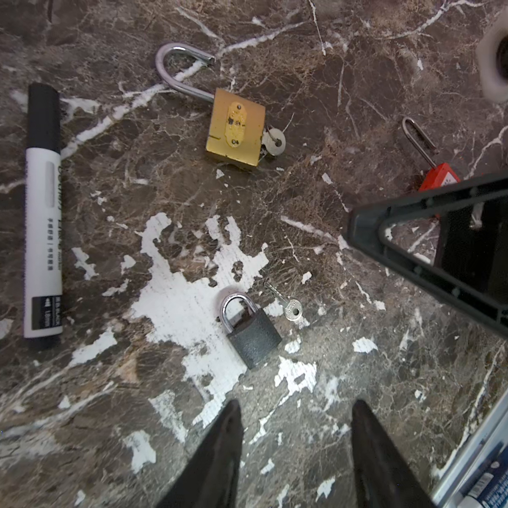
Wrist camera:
Packing a shelf left to right in the order shown in the photo, does the red padlock located at (438, 176) go in after or before the brass padlock located at (235, 128)?
=> after
For the red padlock located at (438, 176) to come early in a sideways sweep across the picture, which side should the sweep start on, right or left?
=> right
